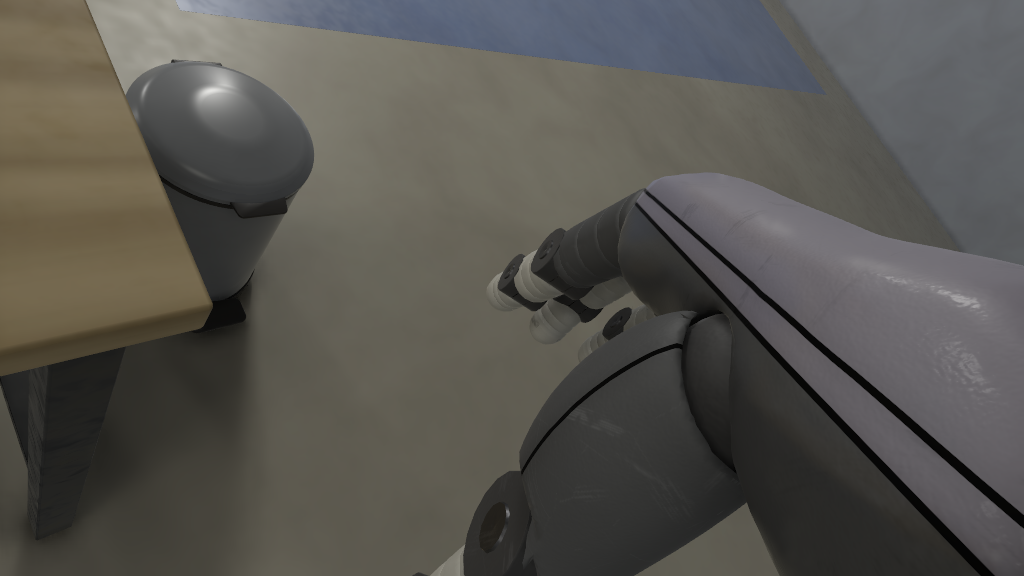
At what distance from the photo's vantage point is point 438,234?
1478 mm

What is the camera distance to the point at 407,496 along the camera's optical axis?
1101 mm

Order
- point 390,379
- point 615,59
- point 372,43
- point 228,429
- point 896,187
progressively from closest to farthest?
point 228,429
point 390,379
point 372,43
point 615,59
point 896,187

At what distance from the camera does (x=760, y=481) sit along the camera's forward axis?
0.203 feet

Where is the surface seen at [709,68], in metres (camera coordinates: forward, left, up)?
(3.474, -1.201, 1.335)

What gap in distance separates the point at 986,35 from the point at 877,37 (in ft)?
2.712

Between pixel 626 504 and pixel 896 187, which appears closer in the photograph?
pixel 626 504

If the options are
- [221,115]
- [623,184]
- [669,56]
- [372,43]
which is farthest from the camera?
[669,56]

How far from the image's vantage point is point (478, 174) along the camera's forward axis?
169.0cm

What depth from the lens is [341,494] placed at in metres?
1.031

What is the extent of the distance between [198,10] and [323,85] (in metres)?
0.315

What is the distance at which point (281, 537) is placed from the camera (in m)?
0.943

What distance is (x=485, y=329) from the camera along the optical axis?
142.0cm

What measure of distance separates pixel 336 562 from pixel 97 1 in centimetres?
124.4

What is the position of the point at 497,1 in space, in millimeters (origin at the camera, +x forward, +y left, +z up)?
(2269, 58, 1138)

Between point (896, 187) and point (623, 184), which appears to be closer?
point (623, 184)

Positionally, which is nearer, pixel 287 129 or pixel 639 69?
pixel 287 129

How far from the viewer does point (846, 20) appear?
18.329ft

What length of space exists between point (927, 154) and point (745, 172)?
11.930 ft

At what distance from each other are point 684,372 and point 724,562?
67.50 inches

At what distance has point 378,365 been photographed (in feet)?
3.929

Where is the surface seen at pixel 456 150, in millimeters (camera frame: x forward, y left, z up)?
(1682, 163, 405)

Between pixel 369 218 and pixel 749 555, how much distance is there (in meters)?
1.383
